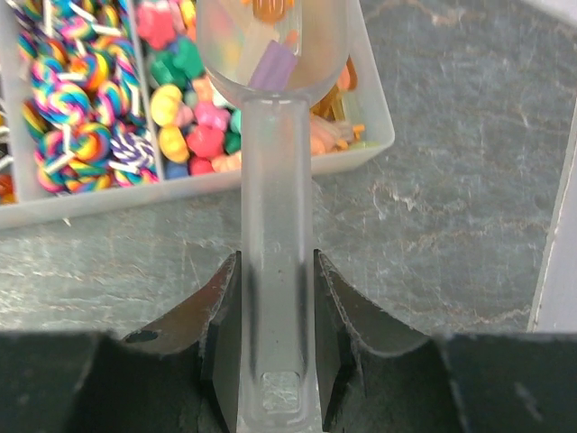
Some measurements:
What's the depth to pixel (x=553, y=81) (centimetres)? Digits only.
35.0
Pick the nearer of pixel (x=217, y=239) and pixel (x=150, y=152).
pixel (x=150, y=152)
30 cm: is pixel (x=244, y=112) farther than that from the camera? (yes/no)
no
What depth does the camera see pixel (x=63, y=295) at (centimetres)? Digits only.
24.4
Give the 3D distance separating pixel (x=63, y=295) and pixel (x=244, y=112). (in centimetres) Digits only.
18.5
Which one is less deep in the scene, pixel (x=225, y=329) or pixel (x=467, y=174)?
pixel (x=225, y=329)
